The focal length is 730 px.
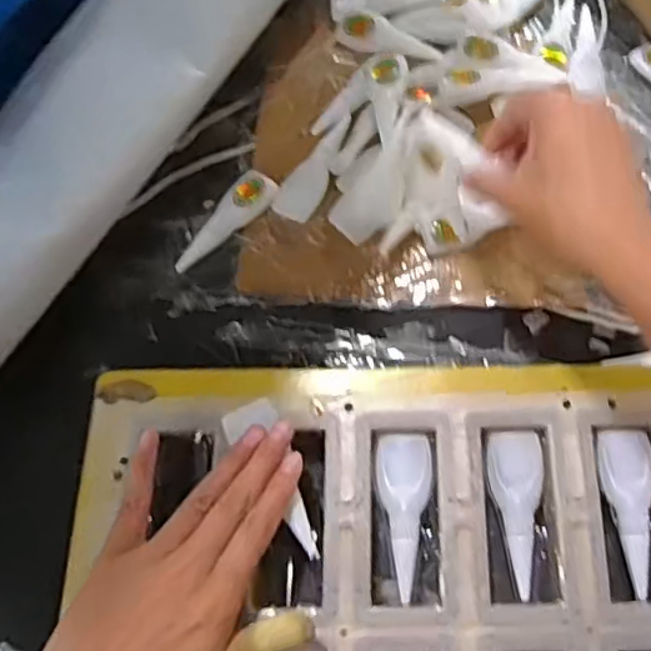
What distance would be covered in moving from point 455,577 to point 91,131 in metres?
0.33

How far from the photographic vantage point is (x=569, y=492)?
39.0 centimetres

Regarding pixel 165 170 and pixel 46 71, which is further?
pixel 165 170

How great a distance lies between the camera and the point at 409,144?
16.87 inches

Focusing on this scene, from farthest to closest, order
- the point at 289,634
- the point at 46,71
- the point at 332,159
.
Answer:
the point at 332,159
the point at 46,71
the point at 289,634

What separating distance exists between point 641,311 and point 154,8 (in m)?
0.35

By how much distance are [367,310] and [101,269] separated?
179 mm

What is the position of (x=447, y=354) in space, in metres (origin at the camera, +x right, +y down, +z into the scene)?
(0.079, 0.018, 0.461)

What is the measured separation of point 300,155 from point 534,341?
208 mm

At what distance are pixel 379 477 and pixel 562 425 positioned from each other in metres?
0.11

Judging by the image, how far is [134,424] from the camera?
1.395 feet

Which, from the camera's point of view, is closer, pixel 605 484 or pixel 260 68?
pixel 605 484

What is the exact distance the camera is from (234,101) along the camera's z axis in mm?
539

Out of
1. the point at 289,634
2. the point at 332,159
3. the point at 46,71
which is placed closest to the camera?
the point at 289,634

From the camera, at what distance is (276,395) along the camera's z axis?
42.1 cm

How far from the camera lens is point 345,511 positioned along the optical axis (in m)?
0.40

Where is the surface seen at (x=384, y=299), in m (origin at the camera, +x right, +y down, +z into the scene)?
(0.040, -0.017, 0.477)

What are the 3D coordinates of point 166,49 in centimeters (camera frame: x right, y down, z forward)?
(-9.9, -17.6, 46.9)

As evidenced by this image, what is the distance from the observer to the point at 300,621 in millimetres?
352

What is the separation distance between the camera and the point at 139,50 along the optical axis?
0.47m

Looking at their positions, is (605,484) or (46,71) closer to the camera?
(605,484)

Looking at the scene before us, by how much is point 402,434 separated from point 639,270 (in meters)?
0.16

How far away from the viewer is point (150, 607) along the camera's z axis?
35.2 cm
